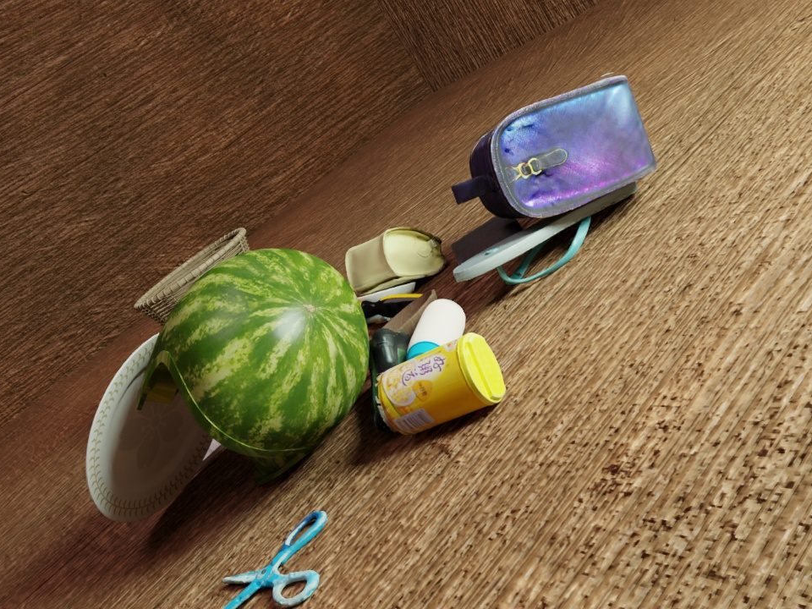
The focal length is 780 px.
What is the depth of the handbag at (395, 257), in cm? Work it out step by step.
Opposite edges: (345, 269), (441, 241)
Real size across the view ~ 14.9 cm
Size in the image = sqrt((441 - 345)**2 + (269 - 241)**2) = 100 px
Distance from the camera = focal length * real size / size in the image = 780 * 14.9 / 100 = 116.2 cm
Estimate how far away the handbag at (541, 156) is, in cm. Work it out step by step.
Opposite edges: (451, 191), (642, 123)
Real size across the view ~ 24.5 cm
Size in the image = sqrt((642 - 451)**2 + (191 - 123)**2) = 203 px
Distance from the camera = focal length * real size / size in the image = 780 * 24.5 / 203 = 94.1 cm
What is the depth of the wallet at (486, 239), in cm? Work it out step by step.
Opposite edges: (454, 253), (516, 220)
Real size across the view ~ 9.7 cm
Size in the image = sqrt((516 - 454)**2 + (253 - 220)**2) = 70 px
Distance from the camera = focal length * real size / size in the image = 780 * 9.7 / 70 = 108.1 cm
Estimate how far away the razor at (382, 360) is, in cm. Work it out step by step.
Opposite edges: (397, 331), (377, 428)
Real size across the view ~ 10.4 cm
Size in the image = sqrt((397 - 377)**2 + (428 - 331)**2) = 99 px
Distance from the camera = focal length * real size / size in the image = 780 * 10.4 / 99 = 81.9 cm
